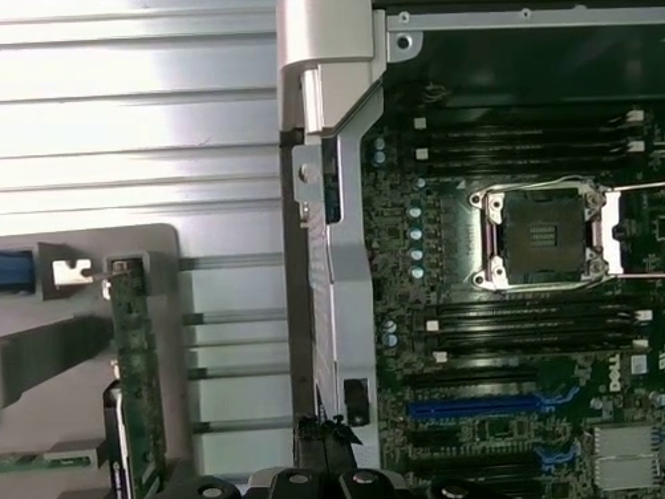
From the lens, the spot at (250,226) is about 37.4cm away.
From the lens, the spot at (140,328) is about 31.9cm away.
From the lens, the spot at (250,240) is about 37.4cm away.
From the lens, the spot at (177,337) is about 36.3cm away.
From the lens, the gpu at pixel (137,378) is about 30.6cm away.
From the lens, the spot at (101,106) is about 36.8cm away.
